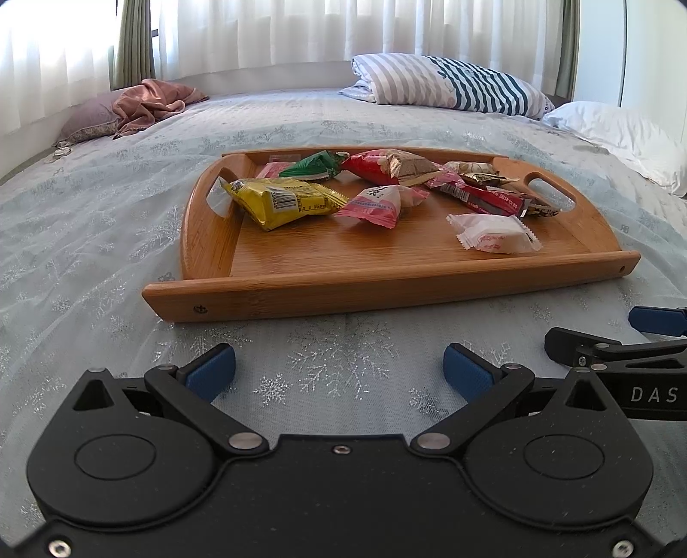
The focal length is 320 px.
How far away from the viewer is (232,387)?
131 millimetres

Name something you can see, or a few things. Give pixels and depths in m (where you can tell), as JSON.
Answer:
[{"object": "striped pillow", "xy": [451, 84], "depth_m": 0.993}, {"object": "mauve pillow", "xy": [92, 118], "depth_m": 0.742}, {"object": "yellow pack", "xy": [283, 201], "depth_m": 0.220}, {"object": "wooden tray", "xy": [386, 285], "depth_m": 0.161}, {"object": "red bar", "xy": [490, 198], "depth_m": 0.253}, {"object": "white pillow", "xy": [618, 133]}]

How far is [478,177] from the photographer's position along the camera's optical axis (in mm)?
307

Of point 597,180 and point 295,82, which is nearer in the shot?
point 597,180

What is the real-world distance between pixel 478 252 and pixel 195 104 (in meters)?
1.342

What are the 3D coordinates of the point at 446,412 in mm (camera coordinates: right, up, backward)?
(44, -60, -122)

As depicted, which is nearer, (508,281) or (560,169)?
(508,281)

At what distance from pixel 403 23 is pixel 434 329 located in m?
1.609

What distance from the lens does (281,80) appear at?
1.336 m

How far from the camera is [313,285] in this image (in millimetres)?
155

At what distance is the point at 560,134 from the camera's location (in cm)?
88.6

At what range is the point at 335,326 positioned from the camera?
16.4 cm

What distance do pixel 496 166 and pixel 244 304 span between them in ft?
1.192

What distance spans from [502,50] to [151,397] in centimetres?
190.1

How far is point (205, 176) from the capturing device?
236 mm

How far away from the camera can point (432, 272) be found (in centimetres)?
16.3

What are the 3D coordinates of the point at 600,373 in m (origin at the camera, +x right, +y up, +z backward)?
(0.092, -0.037, -0.083)

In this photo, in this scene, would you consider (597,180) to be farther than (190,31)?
No
